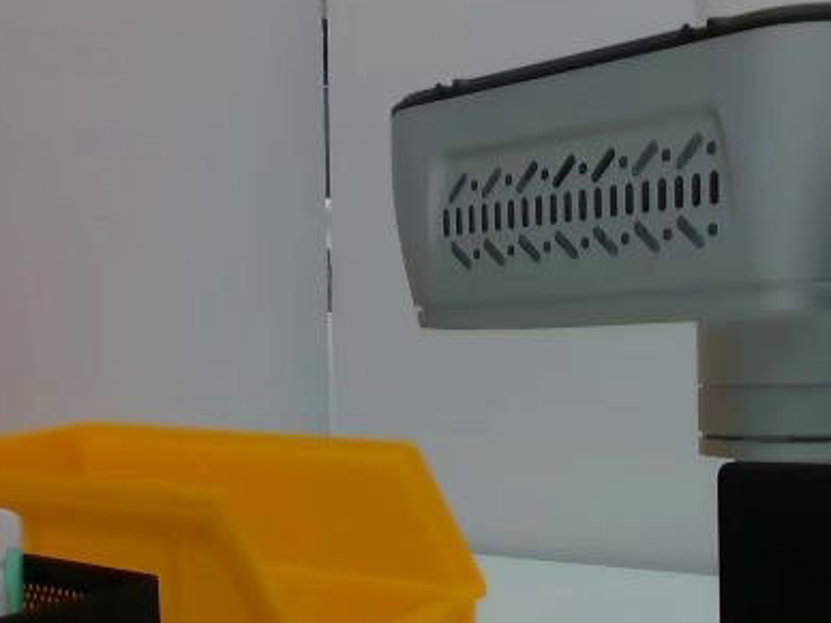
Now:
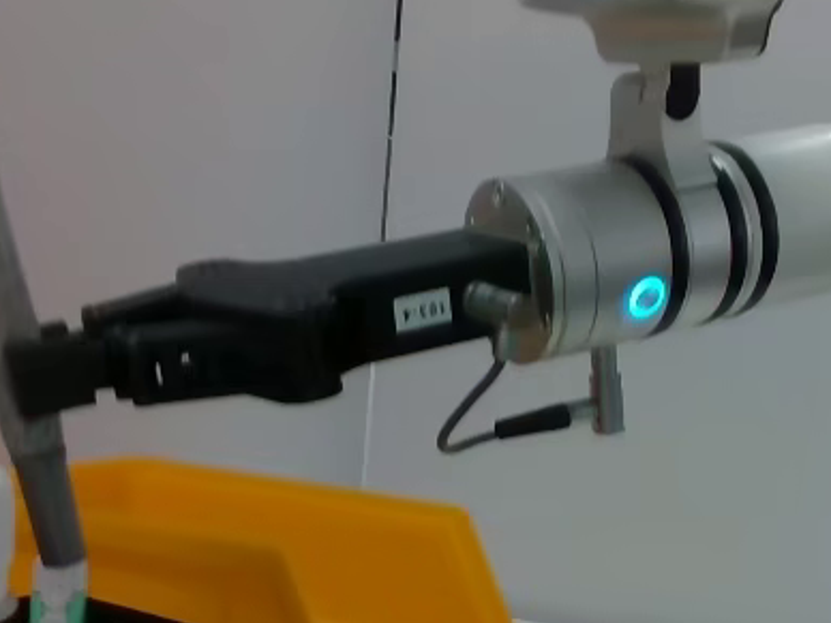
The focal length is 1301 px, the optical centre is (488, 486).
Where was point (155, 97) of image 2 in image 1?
[74, 59]
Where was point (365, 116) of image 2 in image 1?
[297, 64]
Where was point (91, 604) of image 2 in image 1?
[27, 560]
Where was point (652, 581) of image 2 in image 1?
[623, 507]
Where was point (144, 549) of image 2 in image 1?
[87, 505]
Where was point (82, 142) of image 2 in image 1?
[2, 110]
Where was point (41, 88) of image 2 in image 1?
out of view
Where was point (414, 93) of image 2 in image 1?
[345, 36]
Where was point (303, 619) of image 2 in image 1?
[246, 561]
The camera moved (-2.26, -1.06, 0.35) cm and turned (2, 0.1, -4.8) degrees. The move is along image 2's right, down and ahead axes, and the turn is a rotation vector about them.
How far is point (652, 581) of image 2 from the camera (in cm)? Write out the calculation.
Match in image 1: (623, 507)
Lens distortion: small
Without the rotation = (623, 507) rotated by (-2, -0.1, 4.8) degrees = (617, 564)
Parallax in x = 617 - 652 = -35 px
Pixels from centre = 617 - 488 = 129 px
Depth = (focal length · move right - pixels from centre · move ahead) / parallax = (1301 · (-2.26) - 129 · 0.35) / (-35) = (-2940.26 - 45.15) / (-35) = -2985.41 / (-35) = 85.3 cm
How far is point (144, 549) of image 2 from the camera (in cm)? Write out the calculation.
Match in image 1: (87, 505)
Lens distortion: small
Without the rotation = (87, 505) rotated by (-2, -0.1, 4.8) degrees = (82, 517)
Parallax in x = 82 - 144 = -62 px
Pixels from centre = 82 - 488 = -406 px
Depth = (focal length · move right - pixels from centre · move ahead) / parallax = (1301 · (-2.26) - (-406) · 0.35) / (-62) = (-2940.26 - (-142.1)) / (-62) = -2798.16 / (-62) = 45.1 cm
